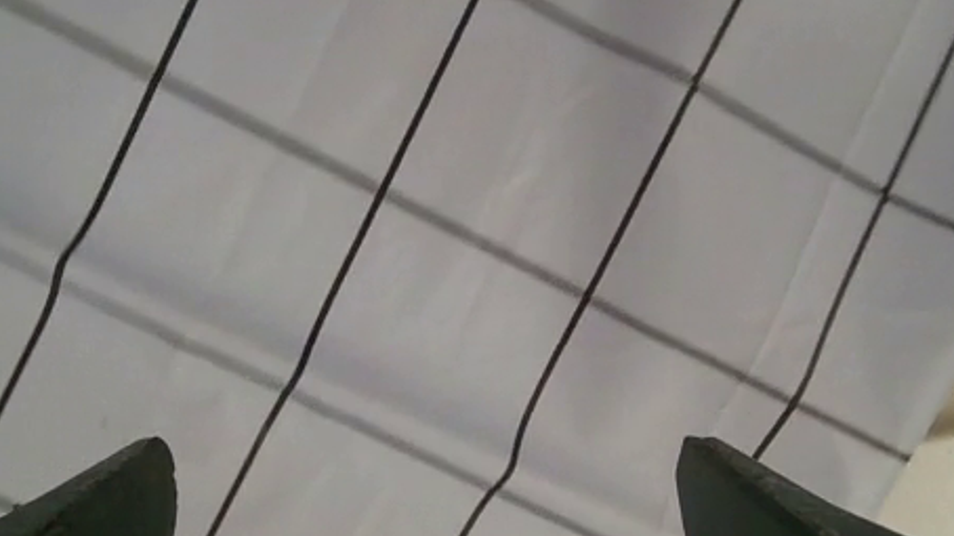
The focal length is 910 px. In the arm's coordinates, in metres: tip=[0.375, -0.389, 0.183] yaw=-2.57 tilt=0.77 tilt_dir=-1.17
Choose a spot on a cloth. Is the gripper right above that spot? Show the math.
Cloth: at (408, 167)
Where the gripper would land: (351, 339)
Offset right in the picture: about 0.019 m
Offset up in the picture: about 0.058 m
Picture right, in the arm's axes = (cos(yaw), sin(yaw)) = (cos(-2.57), sin(-2.57)) = (-0.841, -0.541)
Picture up, in the arm's axes = (-sin(yaw), cos(yaw)) = (0.541, -0.841)
Move = offset right * picture right + offset up * picture up = 0.019 * (-0.841, -0.541) + 0.058 * (0.541, -0.841) = (0.015, -0.059) m
Target = tip + move = (0.375, -0.389) + (0.015, -0.059) = (0.390, -0.448) m
Distance to move = sqrt(0.015^2 + (-0.059)^2) = 0.061 m
Lined up (within 0.02 m)? 0.061 >= 0.02, so no
